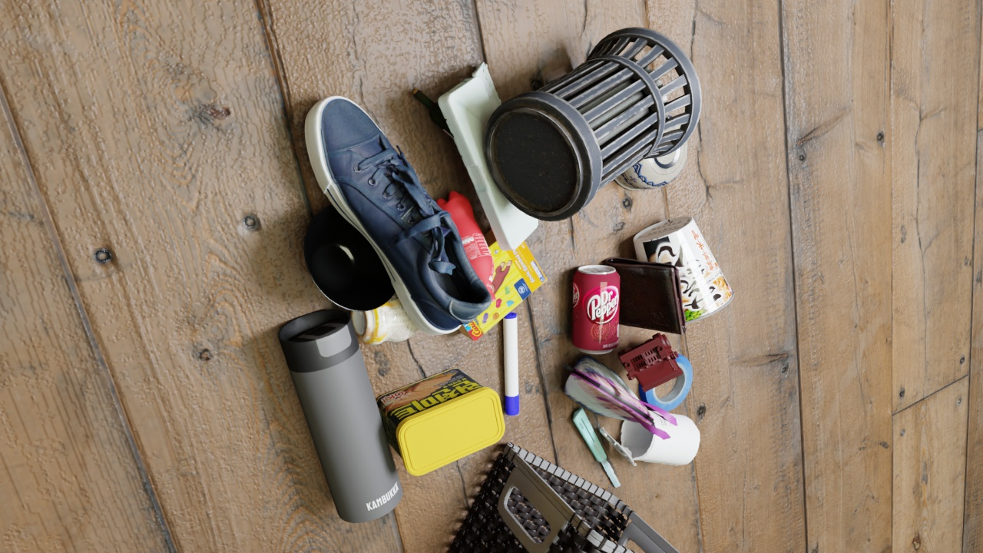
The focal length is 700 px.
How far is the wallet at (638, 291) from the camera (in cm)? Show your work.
Edge pixels: (602, 262), (684, 331)
Real size across the line of sight ~ 14.8 cm
Size in pixels = sqrt((684 - 602)**2 + (331 - 262)**2) = 107 px
Depth = focal length * real size / size in pixels = 700 * 14.8 / 107 = 96.8 cm
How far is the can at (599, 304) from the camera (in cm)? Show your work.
Edge pixels: (596, 264), (595, 354)
Real size across the line of sight ~ 12.4 cm
Size in pixels = sqrt((596 - 595)**2 + (354 - 264)**2) = 90 px
Depth = focal length * real size / size in pixels = 700 * 12.4 / 90 = 96.4 cm
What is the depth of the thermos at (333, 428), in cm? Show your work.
Edge pixels: (309, 313), (377, 518)
Real size across the line of sight ~ 25.3 cm
Size in pixels = sqrt((377 - 309)**2 + (518 - 313)**2) = 216 px
Depth = focal length * real size / size in pixels = 700 * 25.3 / 216 = 82.0 cm
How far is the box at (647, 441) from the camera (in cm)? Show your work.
Edge pixels: (600, 432), (700, 432)
Real size across the line of sight ~ 14.9 cm
Size in pixels = 700 - 600 = 100 px
Depth = focal length * real size / size in pixels = 700 * 14.9 / 100 = 104.3 cm
